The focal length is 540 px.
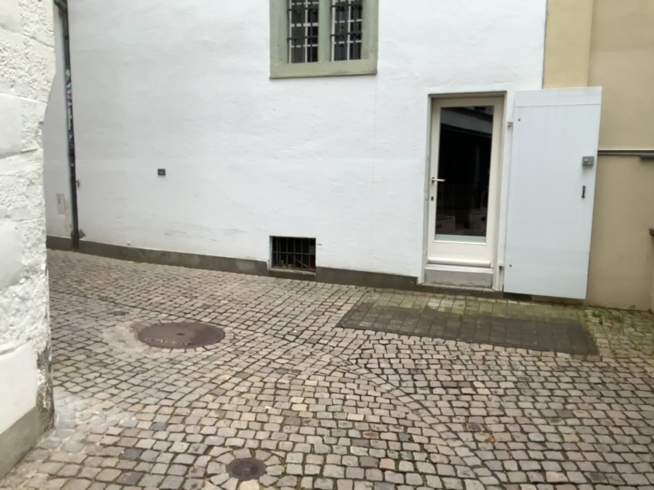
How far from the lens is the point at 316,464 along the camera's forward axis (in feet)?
8.96

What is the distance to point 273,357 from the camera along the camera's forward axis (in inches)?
167

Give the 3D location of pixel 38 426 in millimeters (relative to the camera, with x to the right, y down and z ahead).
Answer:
(-1477, 945, 2814)

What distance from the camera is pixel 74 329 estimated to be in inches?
178

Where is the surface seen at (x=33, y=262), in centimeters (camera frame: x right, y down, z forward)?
(-146, 9, 274)

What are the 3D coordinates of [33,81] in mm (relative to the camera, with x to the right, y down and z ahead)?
(-1405, -798, 2629)

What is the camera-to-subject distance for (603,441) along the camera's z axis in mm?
3021

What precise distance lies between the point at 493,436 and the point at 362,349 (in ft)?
5.22

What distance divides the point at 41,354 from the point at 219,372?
50.9 inches

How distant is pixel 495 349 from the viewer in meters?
4.48

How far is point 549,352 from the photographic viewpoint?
4.41 m

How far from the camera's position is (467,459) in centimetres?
283

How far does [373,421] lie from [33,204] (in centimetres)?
223

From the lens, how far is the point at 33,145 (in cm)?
268

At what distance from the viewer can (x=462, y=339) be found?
188 inches

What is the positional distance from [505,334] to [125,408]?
332 centimetres

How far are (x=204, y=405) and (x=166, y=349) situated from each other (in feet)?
3.49
